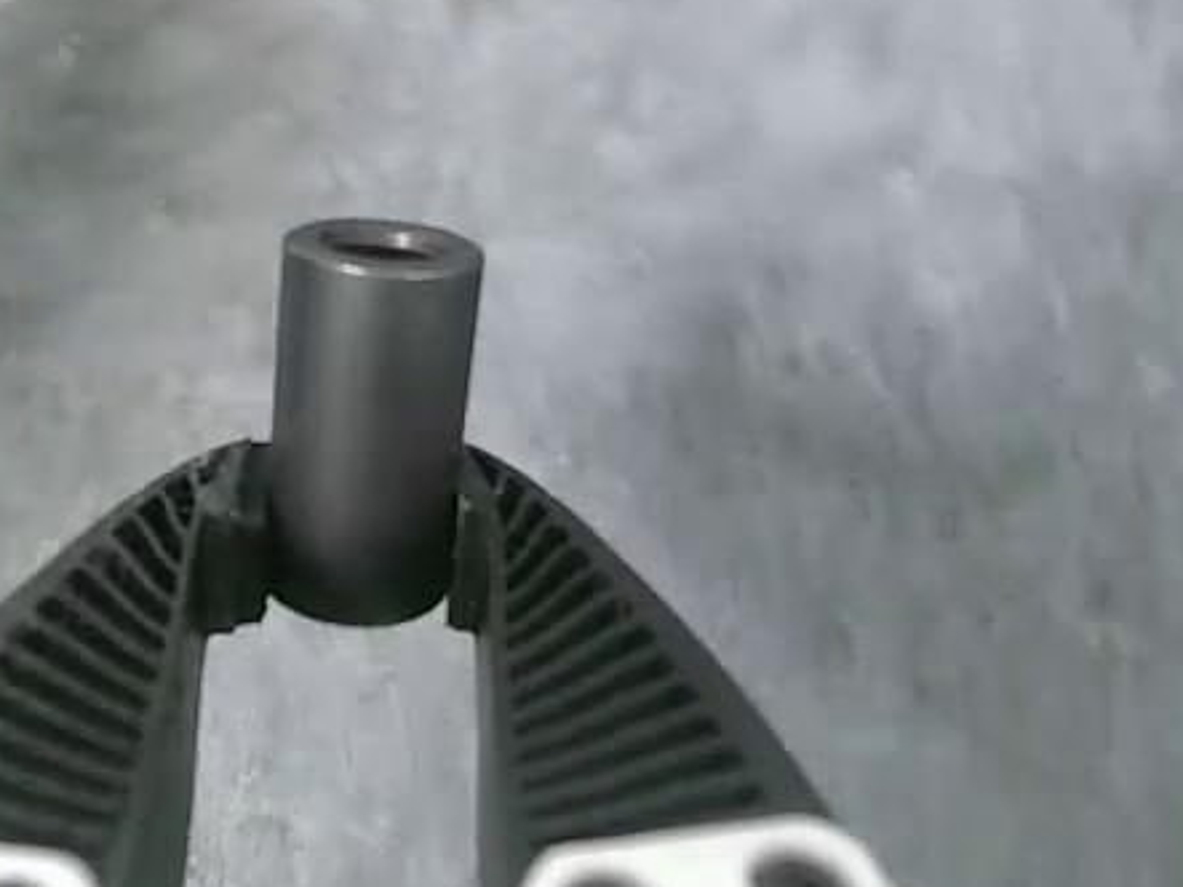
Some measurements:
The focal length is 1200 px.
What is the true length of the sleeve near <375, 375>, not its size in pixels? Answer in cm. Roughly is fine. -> 4 centimetres.
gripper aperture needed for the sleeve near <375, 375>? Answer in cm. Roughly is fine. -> 2 centimetres.
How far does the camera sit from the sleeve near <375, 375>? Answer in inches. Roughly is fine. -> 5 inches.
